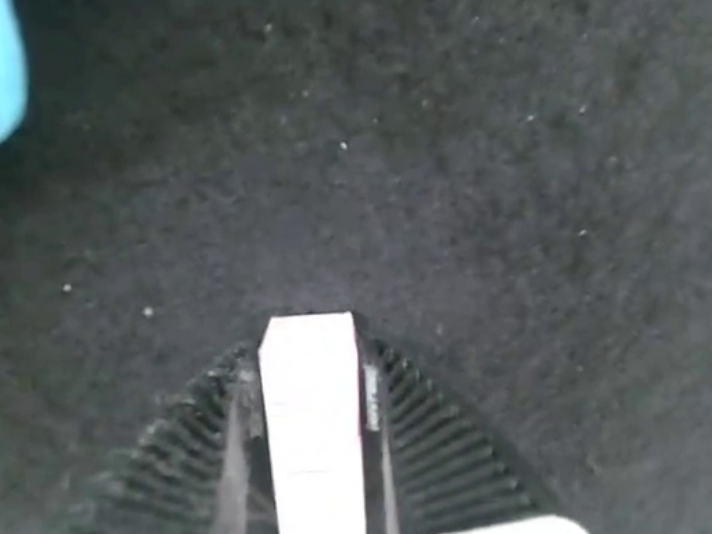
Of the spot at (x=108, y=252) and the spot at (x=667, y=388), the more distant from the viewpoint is the spot at (x=667, y=388).
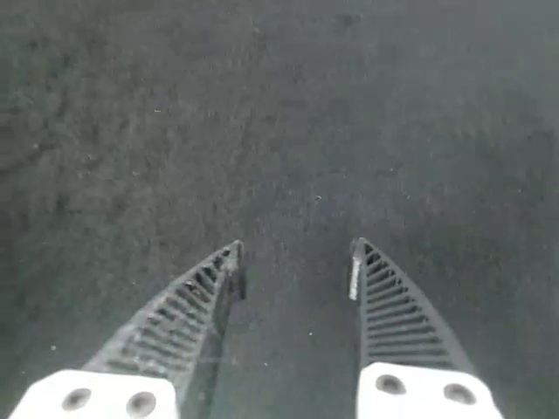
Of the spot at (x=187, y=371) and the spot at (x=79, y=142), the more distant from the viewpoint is the spot at (x=79, y=142).
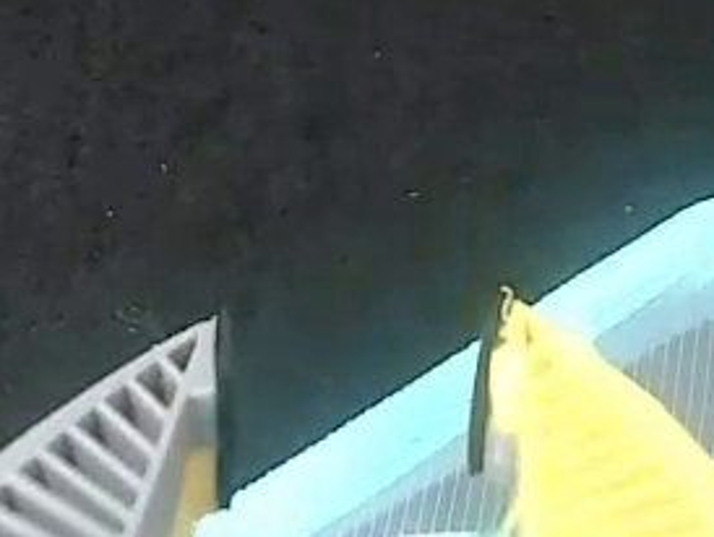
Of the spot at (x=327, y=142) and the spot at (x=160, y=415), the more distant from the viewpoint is the spot at (x=327, y=142).
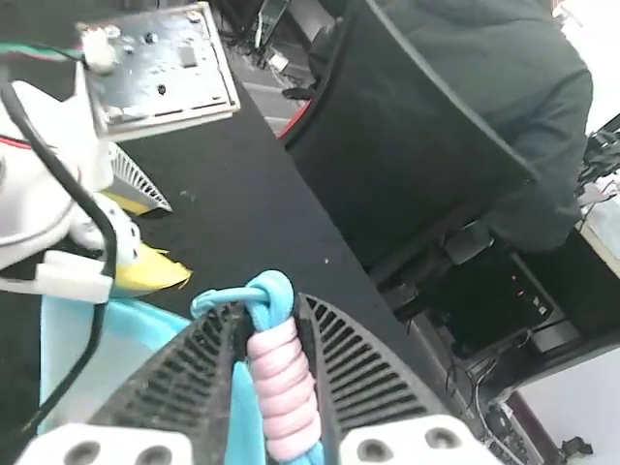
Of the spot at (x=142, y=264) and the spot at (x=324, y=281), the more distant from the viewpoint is the spot at (x=324, y=281).
